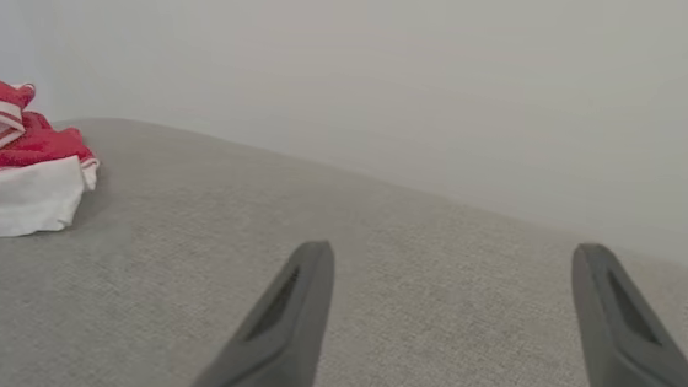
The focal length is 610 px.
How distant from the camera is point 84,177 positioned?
396 mm

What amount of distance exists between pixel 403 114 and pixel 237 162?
17.3 cm

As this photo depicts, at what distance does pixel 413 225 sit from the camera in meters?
0.355

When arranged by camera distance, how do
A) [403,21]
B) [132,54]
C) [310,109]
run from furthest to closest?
[132,54] > [310,109] > [403,21]

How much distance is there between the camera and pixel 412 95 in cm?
54.8

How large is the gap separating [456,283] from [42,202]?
248mm

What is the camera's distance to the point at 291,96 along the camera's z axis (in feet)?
2.103

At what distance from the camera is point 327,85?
1.982ft

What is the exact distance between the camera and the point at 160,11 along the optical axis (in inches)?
27.80

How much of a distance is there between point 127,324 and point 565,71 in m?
0.343

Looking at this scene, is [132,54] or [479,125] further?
[132,54]

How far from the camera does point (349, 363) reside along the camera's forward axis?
0.845 ft

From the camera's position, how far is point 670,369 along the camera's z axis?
0.076 meters

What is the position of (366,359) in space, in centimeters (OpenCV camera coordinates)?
(1.0, 6.8, 25.9)

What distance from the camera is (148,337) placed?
0.290 meters

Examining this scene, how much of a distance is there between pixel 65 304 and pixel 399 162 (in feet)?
1.113

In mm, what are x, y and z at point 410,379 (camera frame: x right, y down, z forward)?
(27, 73, 245)

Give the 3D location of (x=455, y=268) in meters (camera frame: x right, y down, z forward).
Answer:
(0.057, 0.039, 0.313)

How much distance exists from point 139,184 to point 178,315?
0.160m

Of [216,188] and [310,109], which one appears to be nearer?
[216,188]

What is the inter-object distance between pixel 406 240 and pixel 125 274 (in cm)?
14.5

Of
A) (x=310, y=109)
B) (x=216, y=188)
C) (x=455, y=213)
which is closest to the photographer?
(x=455, y=213)
